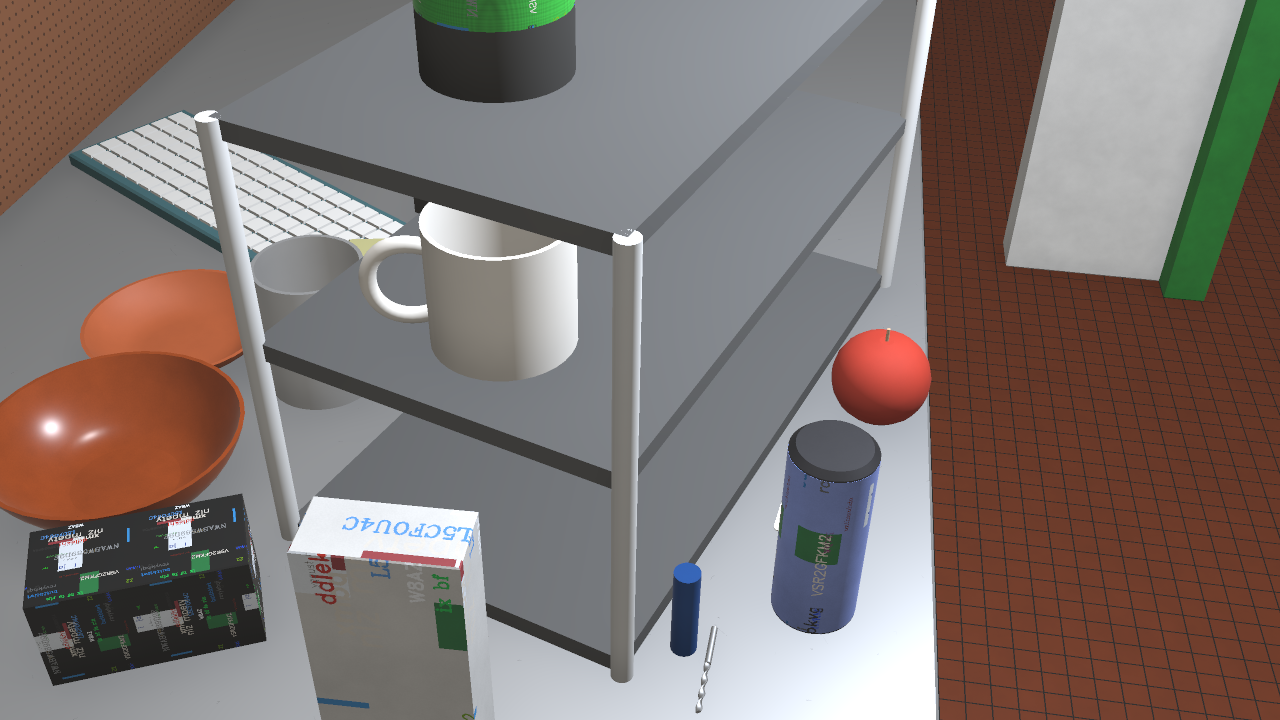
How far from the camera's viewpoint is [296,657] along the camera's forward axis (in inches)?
30.57

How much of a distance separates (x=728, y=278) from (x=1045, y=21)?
9.718 ft

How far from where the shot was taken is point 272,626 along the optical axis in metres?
0.80

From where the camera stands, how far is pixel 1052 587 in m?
1.82

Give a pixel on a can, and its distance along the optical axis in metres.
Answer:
(824, 525), 0.738 metres

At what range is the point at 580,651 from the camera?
0.78m

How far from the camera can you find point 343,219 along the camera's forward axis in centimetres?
114.9

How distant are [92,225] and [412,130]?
62.4 centimetres

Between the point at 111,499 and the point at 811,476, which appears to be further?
the point at 111,499

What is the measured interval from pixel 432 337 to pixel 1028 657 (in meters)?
1.23

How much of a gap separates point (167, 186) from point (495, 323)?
0.61 m

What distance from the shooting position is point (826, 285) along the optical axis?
1.09 m

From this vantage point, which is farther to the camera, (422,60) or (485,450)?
(485,450)

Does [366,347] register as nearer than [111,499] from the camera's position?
Yes

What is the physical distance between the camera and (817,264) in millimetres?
1112

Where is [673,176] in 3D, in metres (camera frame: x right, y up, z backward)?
(0.016, 0.090, -0.634)

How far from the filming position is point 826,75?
4.748 feet

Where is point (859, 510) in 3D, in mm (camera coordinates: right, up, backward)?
(125, -86, -736)
